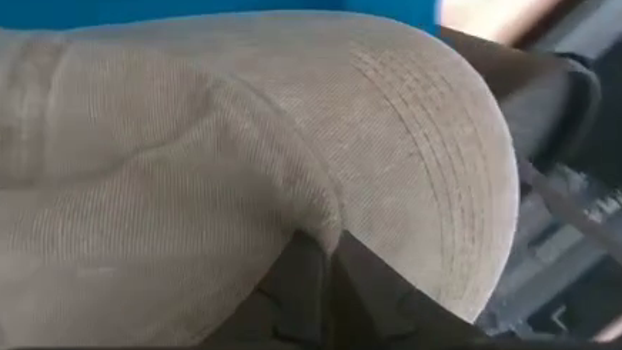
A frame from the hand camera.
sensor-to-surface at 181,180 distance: 104 mm.
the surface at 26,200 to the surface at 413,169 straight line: 94 mm.
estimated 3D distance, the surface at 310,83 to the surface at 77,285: 71 mm.
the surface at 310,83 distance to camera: 109 mm.
